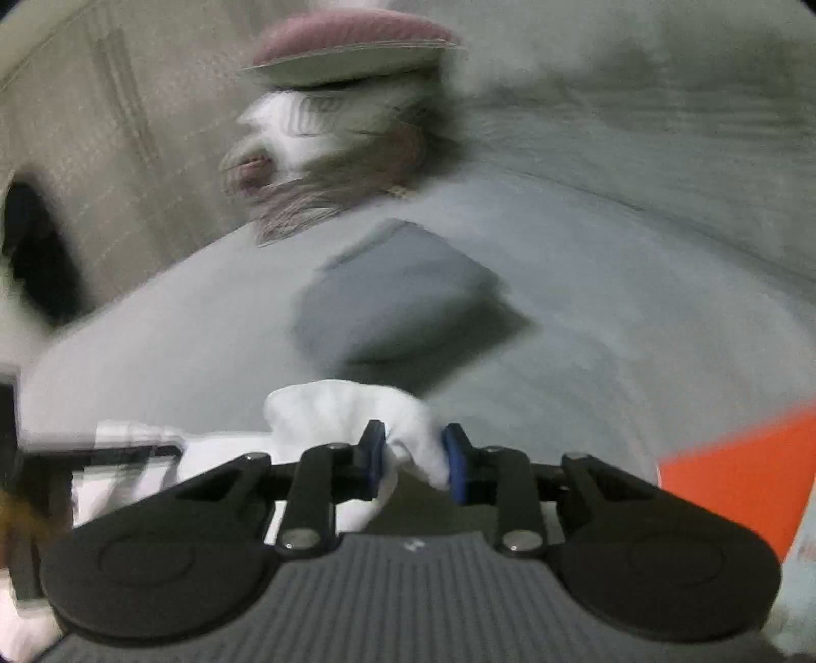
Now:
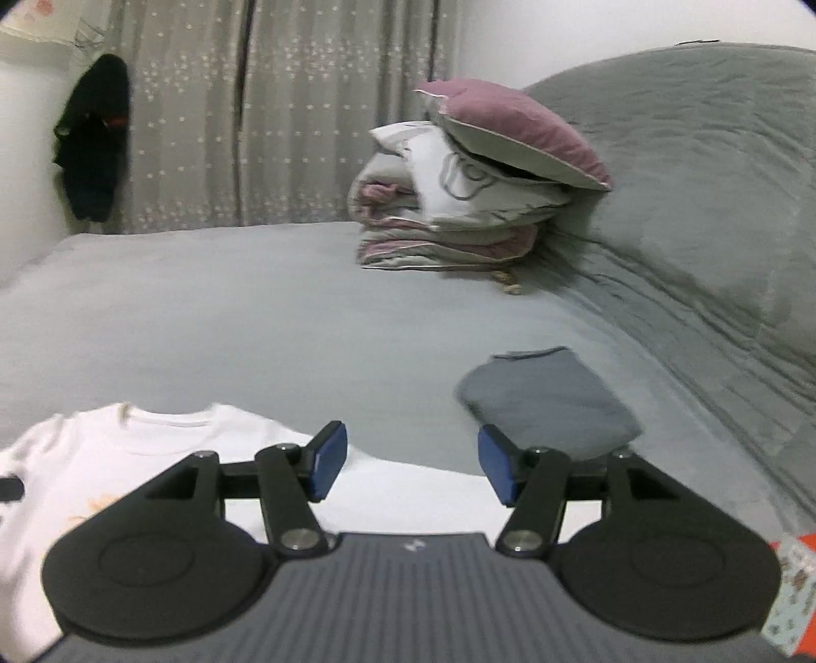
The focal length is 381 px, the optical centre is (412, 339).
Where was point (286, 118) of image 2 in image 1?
[196, 148]
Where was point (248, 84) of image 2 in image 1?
[150, 136]
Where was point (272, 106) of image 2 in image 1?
[180, 144]
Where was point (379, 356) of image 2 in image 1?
[235, 324]
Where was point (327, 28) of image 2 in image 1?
[196, 52]
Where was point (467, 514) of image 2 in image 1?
hidden
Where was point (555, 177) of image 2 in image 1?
[393, 64]
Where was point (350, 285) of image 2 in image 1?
[245, 268]
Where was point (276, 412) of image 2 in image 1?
[135, 417]
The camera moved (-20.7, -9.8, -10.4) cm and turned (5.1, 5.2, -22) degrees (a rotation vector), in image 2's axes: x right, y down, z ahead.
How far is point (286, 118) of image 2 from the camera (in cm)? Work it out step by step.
In image 1: (196, 148)
Lens distortion: too large to triangulate
Estimated depth ≈ 195.2 cm
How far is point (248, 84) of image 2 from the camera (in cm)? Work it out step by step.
In image 1: (150, 136)
Lens distortion: too large to triangulate
Estimated depth ≈ 179.1 cm
